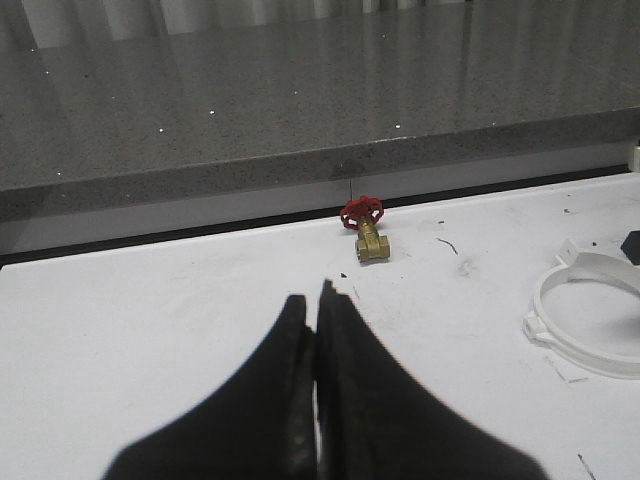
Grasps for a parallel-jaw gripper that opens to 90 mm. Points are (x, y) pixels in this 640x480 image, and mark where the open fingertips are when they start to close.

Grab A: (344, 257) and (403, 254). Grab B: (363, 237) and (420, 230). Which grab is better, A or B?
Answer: A

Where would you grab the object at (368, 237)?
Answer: [[344, 244], [401, 242]]

